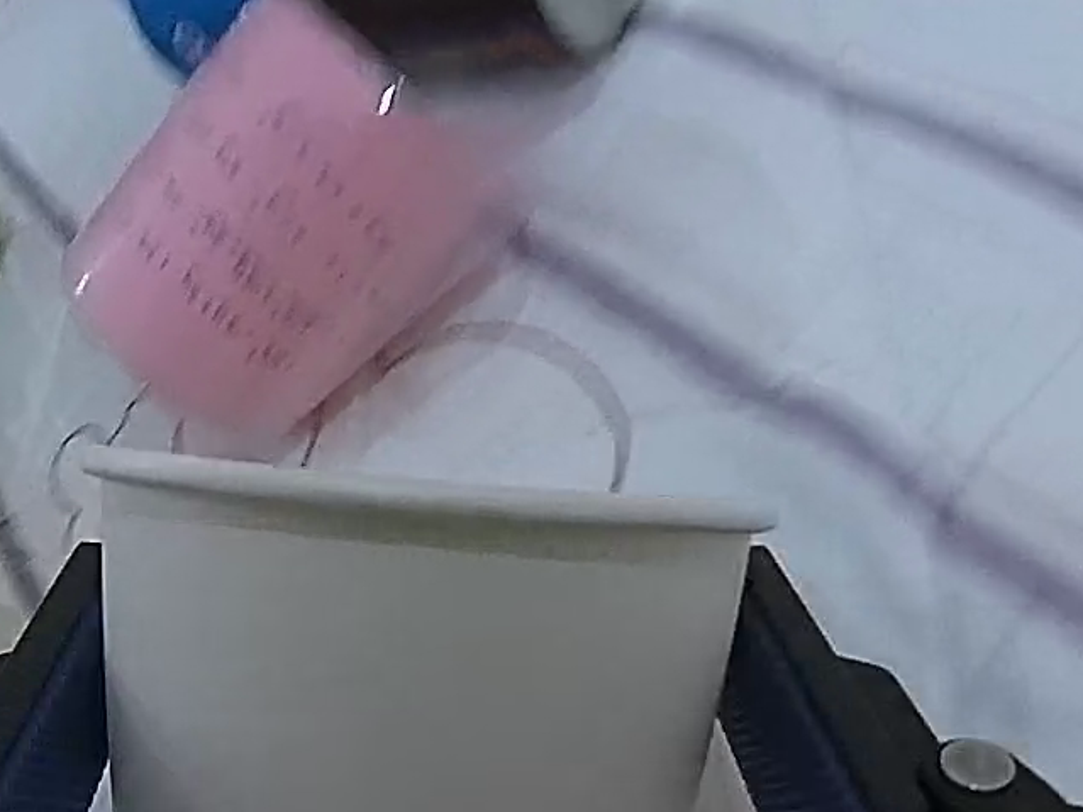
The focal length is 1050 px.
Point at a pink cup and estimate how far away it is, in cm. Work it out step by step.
Location: (288, 221)
Edge pixels: (135, 373), (399, 88)
Apparent size = √((399 - 135)² + (373 - 88)²) = 388 px
Real size ≈ 6.5 cm
Depth = focal length × real size / apparent size = 1050 × 6.5 / 388 = 17.6 cm
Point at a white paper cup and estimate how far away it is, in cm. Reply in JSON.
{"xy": [402, 726], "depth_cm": 8.3}
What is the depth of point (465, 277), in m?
0.20
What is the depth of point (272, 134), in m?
0.17
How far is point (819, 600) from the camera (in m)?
0.14
